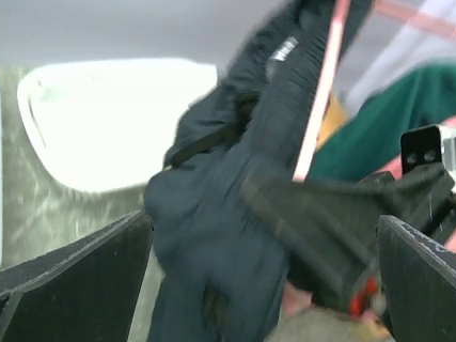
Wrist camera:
gap fingertips the teal garment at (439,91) (cm) = 44.1
